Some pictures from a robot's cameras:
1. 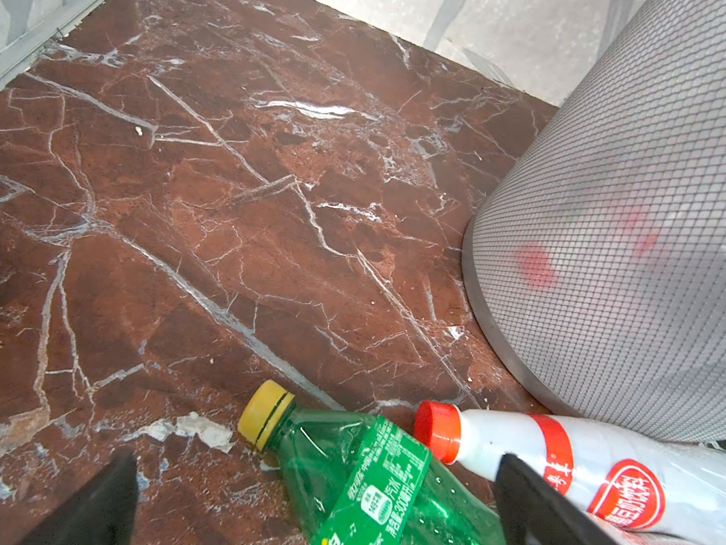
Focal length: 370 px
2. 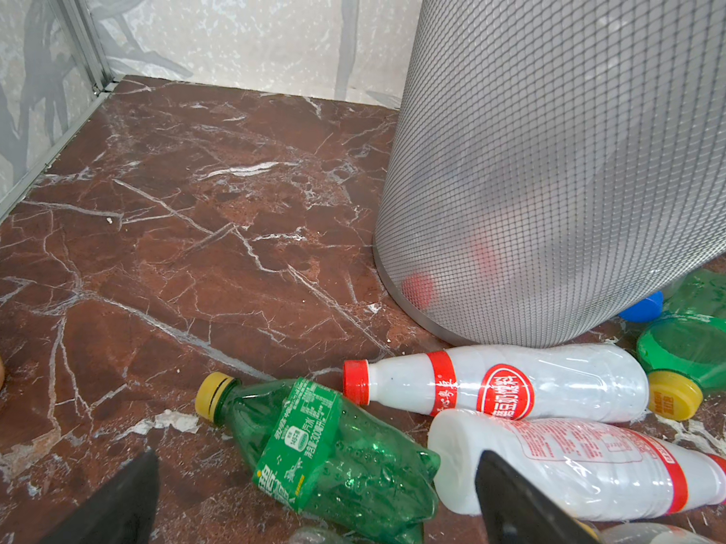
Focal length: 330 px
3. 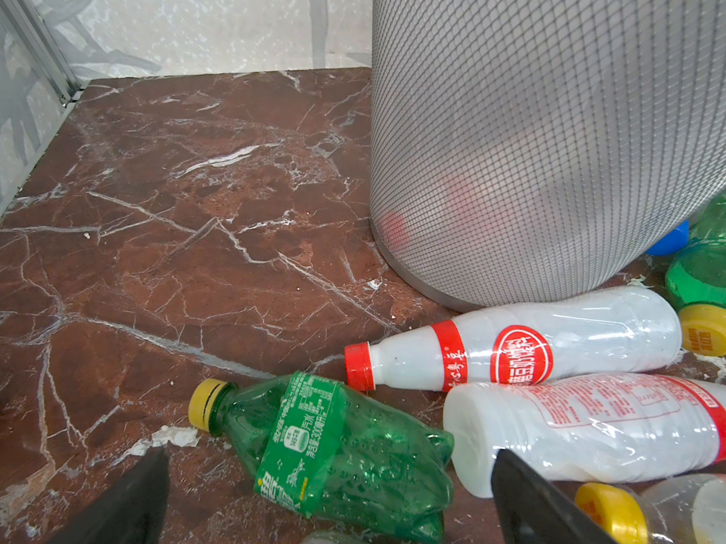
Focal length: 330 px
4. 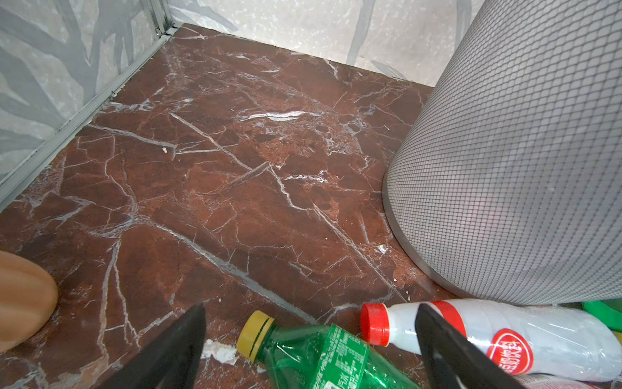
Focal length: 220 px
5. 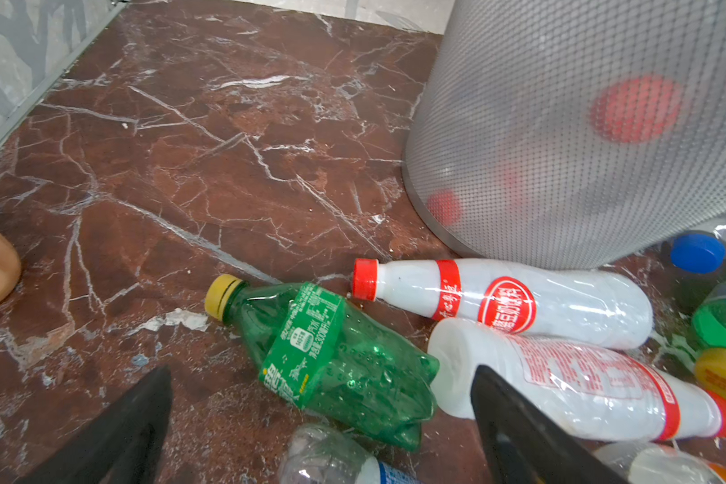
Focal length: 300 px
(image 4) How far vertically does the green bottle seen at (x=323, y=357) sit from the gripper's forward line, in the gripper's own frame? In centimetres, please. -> Down: 7.9 cm
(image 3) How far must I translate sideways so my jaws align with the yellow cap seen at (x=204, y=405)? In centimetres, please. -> Left: 7.5 cm
